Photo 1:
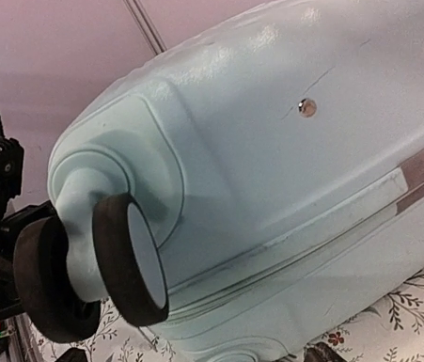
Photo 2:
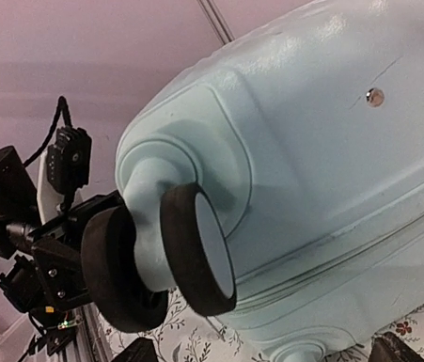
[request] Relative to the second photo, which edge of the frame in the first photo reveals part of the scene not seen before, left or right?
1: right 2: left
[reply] 1
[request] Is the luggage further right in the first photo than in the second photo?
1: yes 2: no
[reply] 2
